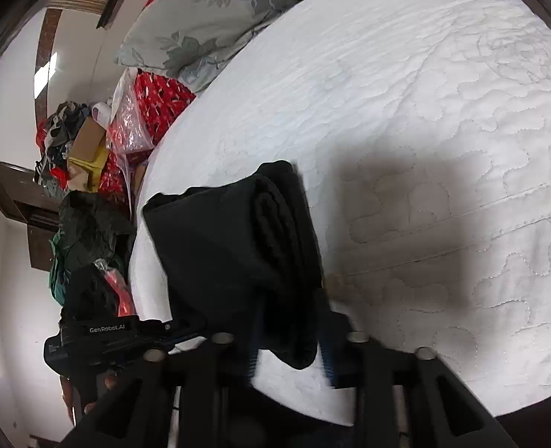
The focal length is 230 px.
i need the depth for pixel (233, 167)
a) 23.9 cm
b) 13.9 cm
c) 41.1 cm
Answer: a) 23.9 cm
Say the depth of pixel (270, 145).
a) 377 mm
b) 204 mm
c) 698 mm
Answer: b) 204 mm
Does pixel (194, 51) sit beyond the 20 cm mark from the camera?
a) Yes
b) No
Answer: a) Yes
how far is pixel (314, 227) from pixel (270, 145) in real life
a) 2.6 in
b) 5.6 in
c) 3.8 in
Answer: c) 3.8 in
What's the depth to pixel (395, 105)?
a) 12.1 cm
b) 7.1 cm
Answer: a) 12.1 cm
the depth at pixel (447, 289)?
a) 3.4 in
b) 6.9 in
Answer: a) 3.4 in
